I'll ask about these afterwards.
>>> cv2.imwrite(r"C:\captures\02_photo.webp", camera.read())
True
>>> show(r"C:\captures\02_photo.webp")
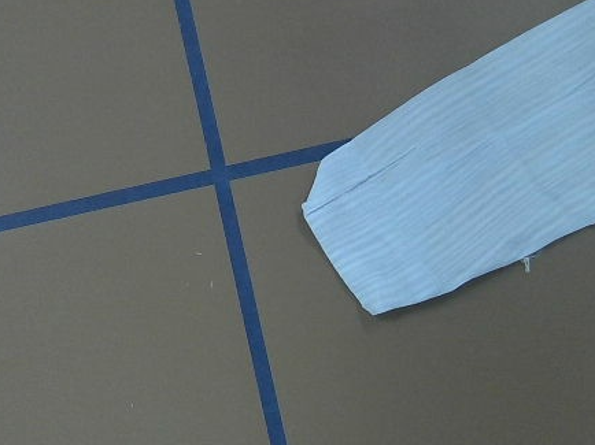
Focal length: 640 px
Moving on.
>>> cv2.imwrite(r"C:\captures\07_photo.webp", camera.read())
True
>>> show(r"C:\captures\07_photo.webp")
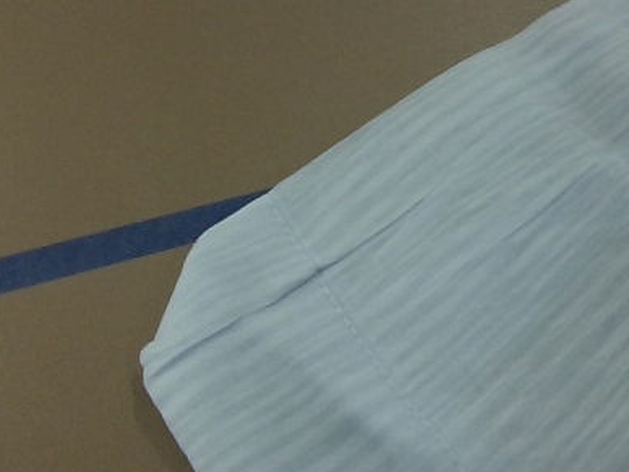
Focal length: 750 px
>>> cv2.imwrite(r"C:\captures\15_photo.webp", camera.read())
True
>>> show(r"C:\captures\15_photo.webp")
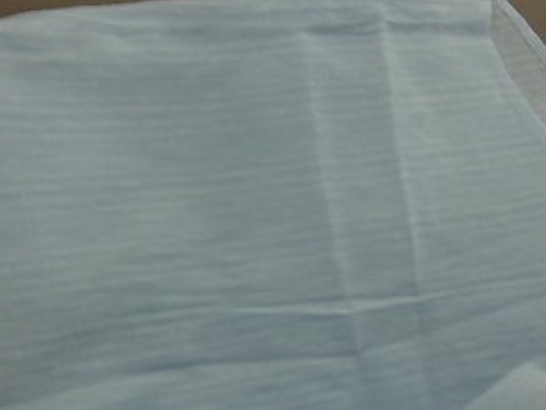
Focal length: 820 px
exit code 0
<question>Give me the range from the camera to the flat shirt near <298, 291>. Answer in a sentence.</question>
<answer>From the look of it, the flat shirt near <298, 291> is 394 millimetres from the camera.</answer>
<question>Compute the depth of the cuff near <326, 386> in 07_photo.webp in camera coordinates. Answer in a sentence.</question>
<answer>Seen from the camera, the cuff near <326, 386> in 07_photo.webp lies at a depth of 174 millimetres.</answer>
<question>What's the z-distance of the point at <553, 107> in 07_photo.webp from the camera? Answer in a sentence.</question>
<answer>Relative to the camera, the point at <553, 107> in 07_photo.webp sits at a depth of 208 millimetres.</answer>
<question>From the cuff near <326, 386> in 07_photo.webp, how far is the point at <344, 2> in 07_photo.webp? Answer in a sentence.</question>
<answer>Measured in 3D, the distance from the cuff near <326, 386> in 07_photo.webp to the point at <344, 2> in 07_photo.webp is 119 millimetres.</answer>
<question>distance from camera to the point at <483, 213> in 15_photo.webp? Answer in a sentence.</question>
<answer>The estimated depth of the point at <483, 213> in 15_photo.webp from the camera is 430 millimetres.</answer>
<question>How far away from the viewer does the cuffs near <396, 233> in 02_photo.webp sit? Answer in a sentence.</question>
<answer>The estimated depth of the cuffs near <396, 233> in 02_photo.webp from the camera is 405 millimetres.</answer>
